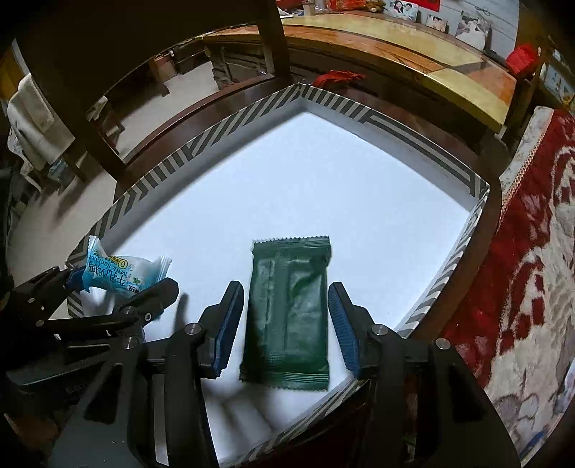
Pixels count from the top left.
If I'm looking through this camera, how far away is the point at 361,297 in meters? Format: JSON
Answer: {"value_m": 0.13}
If I'm looking through this camera, how far away is the green snack packet at pixel 288,313 in meters? Format: JSON
Answer: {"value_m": 0.12}
If I'm looking through this camera, how far away is the point at 221,126 in meters? Format: JSON
Answer: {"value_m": 0.19}
If I'm looking through this camera, how far away is the point at 465,167 in meters? Format: JSON
Answer: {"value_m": 0.12}
If I'm looking through this camera, how far away is the point at 237,387 in meters? Format: JSON
Answer: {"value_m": 0.11}
If I'm looking through this camera, how far away is the point at 224,76 in meters? Format: JSON
Answer: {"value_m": 0.99}
